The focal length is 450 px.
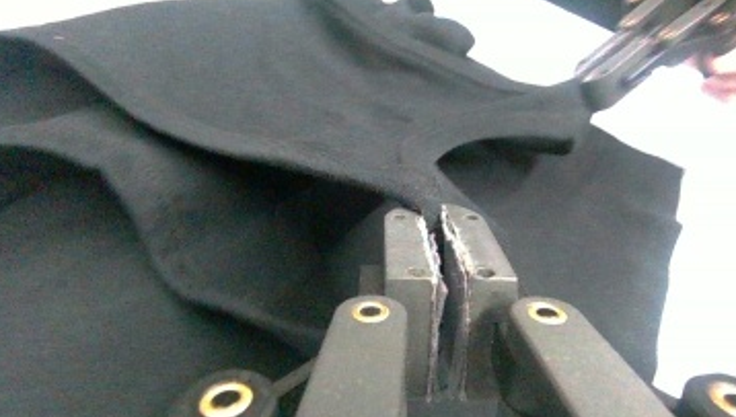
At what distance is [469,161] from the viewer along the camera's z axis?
257mm

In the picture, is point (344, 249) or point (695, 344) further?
point (695, 344)

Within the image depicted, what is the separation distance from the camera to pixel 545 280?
0.217 meters

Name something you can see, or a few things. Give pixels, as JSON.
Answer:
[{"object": "black cloth", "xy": [212, 122]}]

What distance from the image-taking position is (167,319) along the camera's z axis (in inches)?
5.88

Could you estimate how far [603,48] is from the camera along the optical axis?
0.816 feet

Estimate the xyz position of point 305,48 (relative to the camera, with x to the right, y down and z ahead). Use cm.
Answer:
(-3.5, -9.1, 25.7)

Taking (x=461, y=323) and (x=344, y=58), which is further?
(x=344, y=58)

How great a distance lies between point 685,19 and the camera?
22.9 centimetres

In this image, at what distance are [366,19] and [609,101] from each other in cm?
14.7

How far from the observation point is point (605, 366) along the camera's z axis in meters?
0.058

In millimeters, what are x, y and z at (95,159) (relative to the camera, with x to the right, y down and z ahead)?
(-98, -18, 165)

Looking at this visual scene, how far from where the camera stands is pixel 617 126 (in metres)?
0.350

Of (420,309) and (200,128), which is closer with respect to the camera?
(420,309)

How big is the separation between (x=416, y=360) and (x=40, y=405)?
0.334ft

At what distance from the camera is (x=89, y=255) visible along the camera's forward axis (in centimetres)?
16.7

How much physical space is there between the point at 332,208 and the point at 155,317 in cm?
7.6

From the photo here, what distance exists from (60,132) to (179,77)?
6.0 centimetres
